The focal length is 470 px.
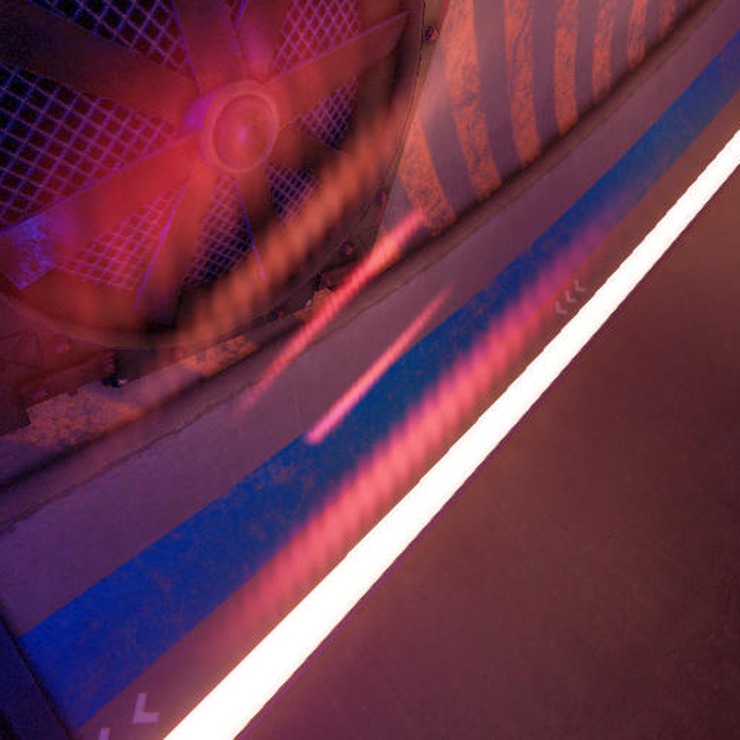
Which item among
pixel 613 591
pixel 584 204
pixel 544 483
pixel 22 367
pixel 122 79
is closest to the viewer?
pixel 122 79

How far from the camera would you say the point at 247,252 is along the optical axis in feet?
20.8

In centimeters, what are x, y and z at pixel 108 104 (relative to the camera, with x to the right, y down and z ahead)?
(-222, -226, 379)

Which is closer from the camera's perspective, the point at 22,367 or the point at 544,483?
the point at 22,367

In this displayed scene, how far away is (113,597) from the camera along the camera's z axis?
679cm

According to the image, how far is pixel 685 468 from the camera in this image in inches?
443

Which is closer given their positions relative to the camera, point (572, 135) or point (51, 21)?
point (51, 21)

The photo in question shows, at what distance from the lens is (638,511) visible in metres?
10.7

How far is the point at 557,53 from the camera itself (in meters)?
10.3

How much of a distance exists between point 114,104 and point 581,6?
10656 mm

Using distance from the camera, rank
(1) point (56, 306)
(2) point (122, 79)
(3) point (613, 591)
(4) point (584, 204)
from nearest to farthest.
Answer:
(2) point (122, 79)
(1) point (56, 306)
(3) point (613, 591)
(4) point (584, 204)

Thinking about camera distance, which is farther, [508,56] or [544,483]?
[544,483]

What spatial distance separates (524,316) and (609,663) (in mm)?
7630

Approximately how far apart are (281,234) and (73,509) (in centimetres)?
442

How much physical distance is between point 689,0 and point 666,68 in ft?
7.38

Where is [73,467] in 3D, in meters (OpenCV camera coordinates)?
(-3.88, 1.26, 6.11)

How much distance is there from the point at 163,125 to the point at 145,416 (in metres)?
4.20

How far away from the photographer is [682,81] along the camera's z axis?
14.4 metres

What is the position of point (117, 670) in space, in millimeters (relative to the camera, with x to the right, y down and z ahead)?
(-3569, 4219, 6783)

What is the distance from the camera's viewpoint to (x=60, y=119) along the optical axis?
11.9ft

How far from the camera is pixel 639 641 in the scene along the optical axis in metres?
9.20

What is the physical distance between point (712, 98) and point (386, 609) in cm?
1858

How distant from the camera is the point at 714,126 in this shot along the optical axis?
1540 centimetres
